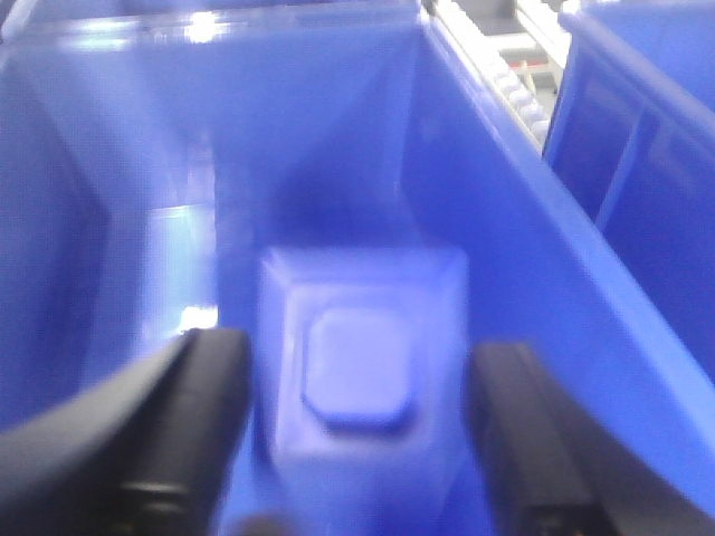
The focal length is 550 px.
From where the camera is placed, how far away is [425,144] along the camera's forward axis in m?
0.466

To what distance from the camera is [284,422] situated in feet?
0.368

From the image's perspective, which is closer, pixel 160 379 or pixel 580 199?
pixel 160 379

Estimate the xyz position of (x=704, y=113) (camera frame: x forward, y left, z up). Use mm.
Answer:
(359, -232, 84)

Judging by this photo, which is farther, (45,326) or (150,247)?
(150,247)

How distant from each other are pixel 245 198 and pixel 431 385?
0.448 meters

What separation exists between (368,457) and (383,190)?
0.449 metres

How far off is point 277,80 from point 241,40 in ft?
0.142

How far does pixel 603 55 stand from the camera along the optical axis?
1.405ft

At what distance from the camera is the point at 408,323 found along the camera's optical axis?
11.9 centimetres

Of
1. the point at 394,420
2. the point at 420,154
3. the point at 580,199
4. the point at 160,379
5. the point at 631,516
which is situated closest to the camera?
the point at 631,516

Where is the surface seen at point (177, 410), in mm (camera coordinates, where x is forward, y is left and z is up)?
(89, 27, -27)

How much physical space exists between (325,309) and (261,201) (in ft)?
1.417

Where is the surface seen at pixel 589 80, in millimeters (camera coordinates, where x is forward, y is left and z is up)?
(465, -205, 136)

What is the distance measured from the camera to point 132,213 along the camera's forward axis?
20.72 inches

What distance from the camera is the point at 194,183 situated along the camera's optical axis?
0.521 metres

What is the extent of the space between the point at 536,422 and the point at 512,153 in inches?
10.27

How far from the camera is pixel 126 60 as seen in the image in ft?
1.432

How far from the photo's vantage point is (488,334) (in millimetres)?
375

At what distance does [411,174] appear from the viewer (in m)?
0.510

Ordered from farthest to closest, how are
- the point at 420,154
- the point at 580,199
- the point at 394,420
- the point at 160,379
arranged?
1. the point at 580,199
2. the point at 420,154
3. the point at 394,420
4. the point at 160,379

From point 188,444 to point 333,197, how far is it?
47.2 centimetres

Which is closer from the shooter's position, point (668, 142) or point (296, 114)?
point (668, 142)
